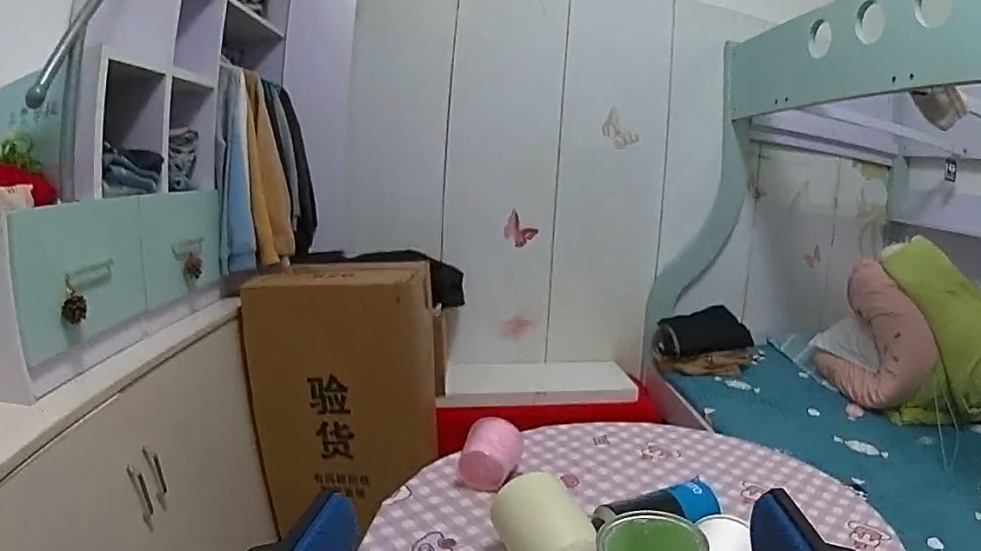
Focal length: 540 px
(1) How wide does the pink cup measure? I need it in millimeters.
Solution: roughly 61 mm
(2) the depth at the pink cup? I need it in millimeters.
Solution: roughly 561 mm
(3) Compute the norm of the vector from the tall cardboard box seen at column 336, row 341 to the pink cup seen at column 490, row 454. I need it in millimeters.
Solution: roughly 713 mm
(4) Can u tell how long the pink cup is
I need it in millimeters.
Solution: roughly 86 mm
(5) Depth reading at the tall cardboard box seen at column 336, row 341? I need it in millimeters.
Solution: roughly 1126 mm
